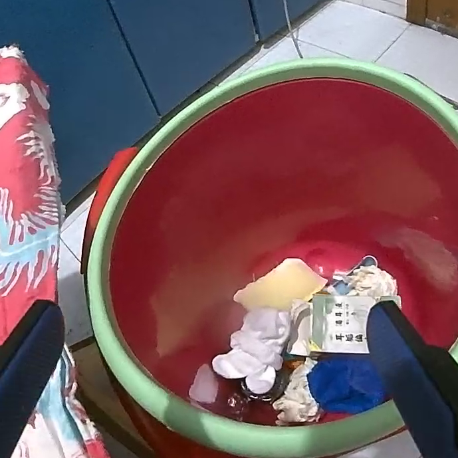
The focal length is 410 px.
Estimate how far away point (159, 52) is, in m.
0.919
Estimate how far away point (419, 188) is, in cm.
28.1
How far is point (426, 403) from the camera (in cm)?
7.1
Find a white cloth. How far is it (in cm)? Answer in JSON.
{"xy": [260, 341], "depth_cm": 33.3}
